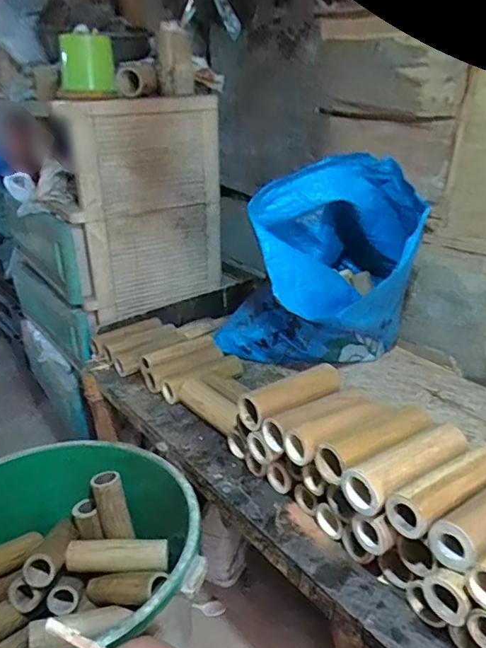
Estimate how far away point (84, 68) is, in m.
0.996
